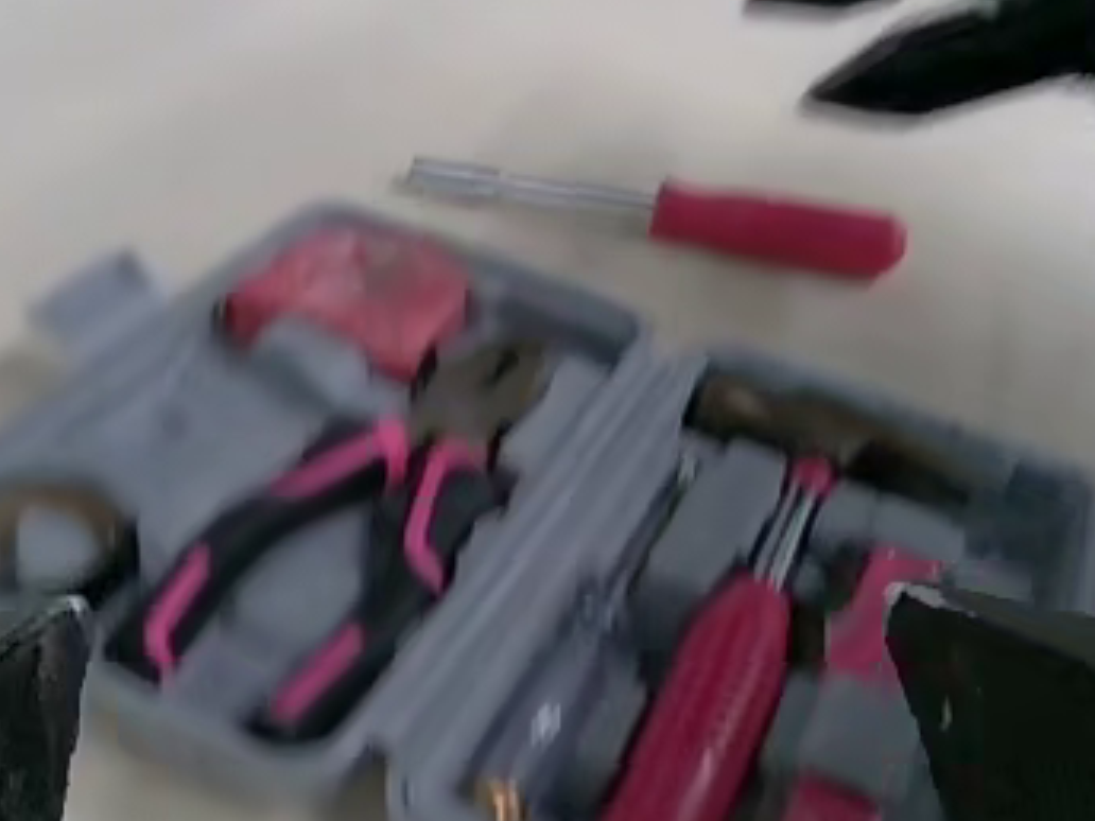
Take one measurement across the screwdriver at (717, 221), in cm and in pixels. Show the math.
Real size ≈ 17.2 cm
Opposite edges: (410, 174), (901, 250)
Size in pixels = √((901 − 410)² + (250 − 174)²) = 497 px
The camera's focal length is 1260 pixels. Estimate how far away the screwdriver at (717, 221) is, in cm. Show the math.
Distance from the camera = focal length × real size / size in pixels = 1260 × 17.2 / 497 = 43.6 cm
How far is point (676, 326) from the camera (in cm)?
39.9
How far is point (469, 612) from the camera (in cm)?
26.6
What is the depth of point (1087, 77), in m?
0.337
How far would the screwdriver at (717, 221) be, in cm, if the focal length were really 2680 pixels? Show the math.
Distance from the camera = focal length × real size / size in pixels = 2680 × 17.2 / 497 = 92.7 cm
